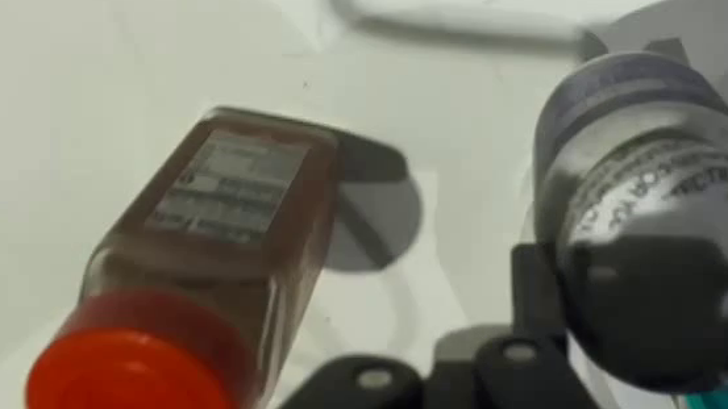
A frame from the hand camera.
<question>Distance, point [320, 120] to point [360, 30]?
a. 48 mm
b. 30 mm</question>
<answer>b</answer>
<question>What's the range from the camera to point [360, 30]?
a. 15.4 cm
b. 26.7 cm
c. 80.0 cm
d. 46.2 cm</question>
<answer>b</answer>
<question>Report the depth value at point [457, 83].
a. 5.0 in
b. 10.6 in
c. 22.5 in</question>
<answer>b</answer>
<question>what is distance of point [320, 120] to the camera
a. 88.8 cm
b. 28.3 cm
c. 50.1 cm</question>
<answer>b</answer>
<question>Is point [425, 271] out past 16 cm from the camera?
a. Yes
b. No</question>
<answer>a</answer>
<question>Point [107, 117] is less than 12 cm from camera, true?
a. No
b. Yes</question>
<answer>a</answer>
